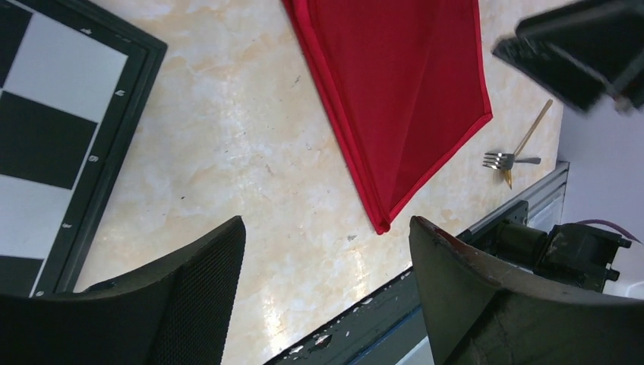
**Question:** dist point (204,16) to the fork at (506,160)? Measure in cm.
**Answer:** ~43.6 centimeters

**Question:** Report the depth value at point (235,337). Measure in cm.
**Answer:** ~26.2 centimeters

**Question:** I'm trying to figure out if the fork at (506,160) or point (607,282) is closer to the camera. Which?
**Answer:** point (607,282)

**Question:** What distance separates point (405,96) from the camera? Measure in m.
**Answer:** ~0.324 meters

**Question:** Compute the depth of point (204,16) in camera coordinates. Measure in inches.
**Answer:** ~7.9 inches

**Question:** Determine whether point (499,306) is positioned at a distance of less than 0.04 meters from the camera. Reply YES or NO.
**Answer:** NO

